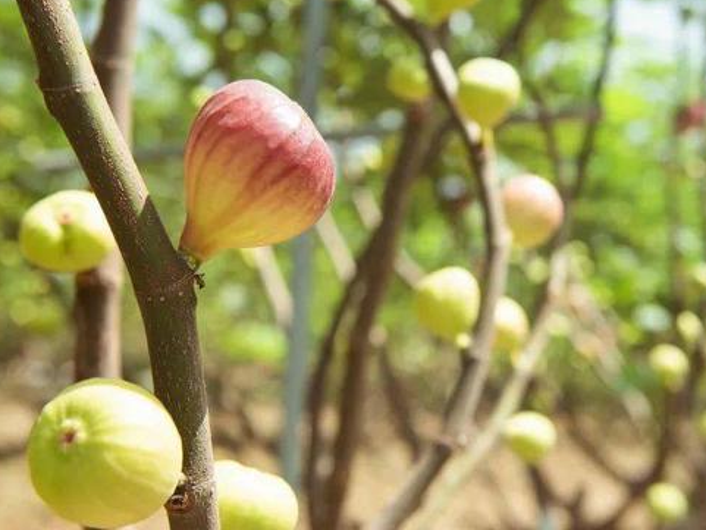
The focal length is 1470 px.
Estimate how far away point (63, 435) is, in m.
0.422
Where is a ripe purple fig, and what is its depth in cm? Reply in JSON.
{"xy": [253, 171], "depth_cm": 46.3}
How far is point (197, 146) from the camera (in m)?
0.465
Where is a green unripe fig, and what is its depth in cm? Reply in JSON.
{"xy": [66, 232], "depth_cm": 53.8}
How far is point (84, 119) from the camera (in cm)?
42.6
